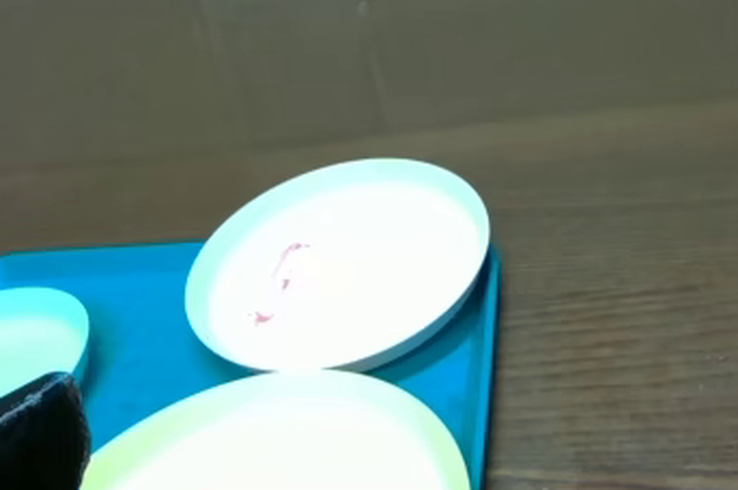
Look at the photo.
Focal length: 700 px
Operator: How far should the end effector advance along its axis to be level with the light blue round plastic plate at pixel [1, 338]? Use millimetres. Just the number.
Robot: 284
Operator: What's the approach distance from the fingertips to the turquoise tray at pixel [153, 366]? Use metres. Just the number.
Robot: 0.243
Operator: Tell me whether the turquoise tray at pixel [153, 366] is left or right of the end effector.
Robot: left
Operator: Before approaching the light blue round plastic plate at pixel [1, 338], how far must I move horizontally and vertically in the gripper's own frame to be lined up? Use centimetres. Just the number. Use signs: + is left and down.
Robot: [27.0, 21.7]
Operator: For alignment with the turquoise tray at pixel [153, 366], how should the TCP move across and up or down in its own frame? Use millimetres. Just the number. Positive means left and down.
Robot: [154, 202]
